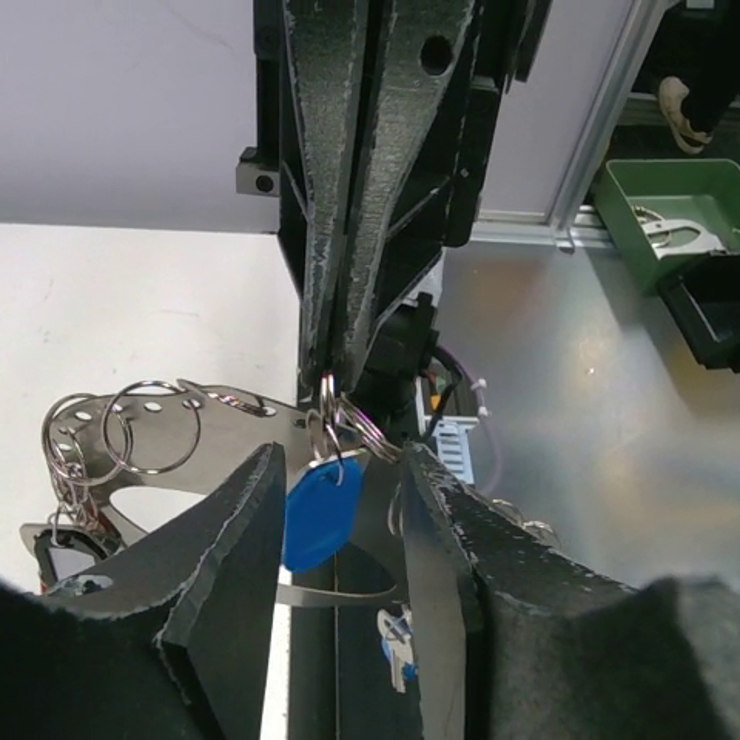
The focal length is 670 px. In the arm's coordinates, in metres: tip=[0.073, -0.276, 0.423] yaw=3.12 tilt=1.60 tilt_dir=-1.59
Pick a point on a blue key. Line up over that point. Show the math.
Blue key: pixel (321, 517)
Spot straight below the gripper: (336, 531)
Error right in the picture ≈ -0.004 m
Error up in the picture ≈ 0.003 m
Picture right, in the arm's axes = (cos(yaw), sin(yaw)) = (cos(3.12), sin(3.12)) = (-1.000, 0.022)
Picture up, in the arm's axes = (-sin(yaw), cos(yaw)) = (-0.022, -1.000)
Move = error right × picture right + error up × picture up = -0.004 × (-1.000, 0.022) + 0.003 × (-0.022, -1.000) = (0.004, -0.003) m
Target = tip + move = (0.073, -0.276) + (0.004, -0.003) = (0.077, -0.279) m
Distance to move = √(0.004² + (-0.003)²) = 0.005 m
Lined up before moving (within 0.02 m)? 0.005 < 0.02, so yes
